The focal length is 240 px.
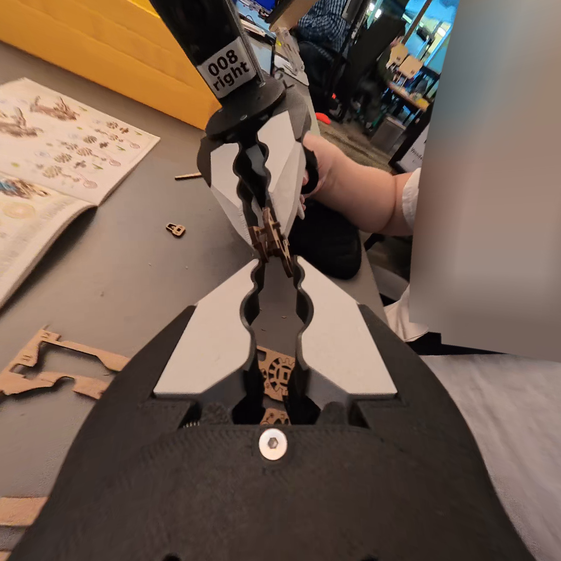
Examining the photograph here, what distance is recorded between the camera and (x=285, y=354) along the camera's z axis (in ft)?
0.678

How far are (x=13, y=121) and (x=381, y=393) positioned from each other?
36.8cm

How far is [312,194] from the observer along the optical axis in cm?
33.2

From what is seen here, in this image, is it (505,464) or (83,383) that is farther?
(505,464)

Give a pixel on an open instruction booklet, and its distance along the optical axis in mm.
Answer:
(60, 157), 220 mm

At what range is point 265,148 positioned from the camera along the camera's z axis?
0.531 feet

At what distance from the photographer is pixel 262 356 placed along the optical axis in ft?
0.646

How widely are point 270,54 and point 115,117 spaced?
1.116 metres

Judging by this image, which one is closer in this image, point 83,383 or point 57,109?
point 83,383

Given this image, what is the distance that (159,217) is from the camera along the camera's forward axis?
0.233 meters

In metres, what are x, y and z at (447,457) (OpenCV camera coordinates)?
(0.036, 0.039, 0.051)

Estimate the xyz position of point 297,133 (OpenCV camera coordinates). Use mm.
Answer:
(11, -94, 150)

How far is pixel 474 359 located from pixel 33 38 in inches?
23.85

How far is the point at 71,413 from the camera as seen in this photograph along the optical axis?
129 mm

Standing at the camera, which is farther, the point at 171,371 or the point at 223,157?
the point at 223,157

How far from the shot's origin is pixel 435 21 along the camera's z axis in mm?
4349

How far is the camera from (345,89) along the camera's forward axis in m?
1.890

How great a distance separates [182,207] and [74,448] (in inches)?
9.45
